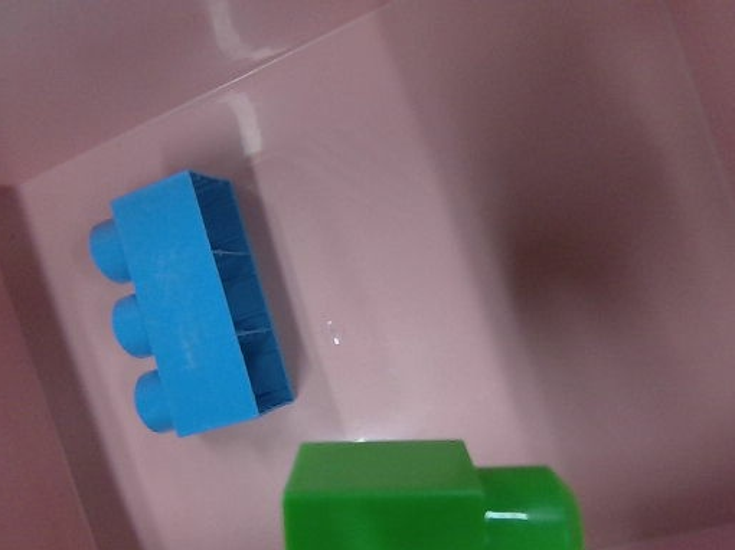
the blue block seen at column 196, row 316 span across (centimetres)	5.9
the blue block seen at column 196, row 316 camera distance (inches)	9.8
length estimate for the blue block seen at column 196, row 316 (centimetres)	9.3
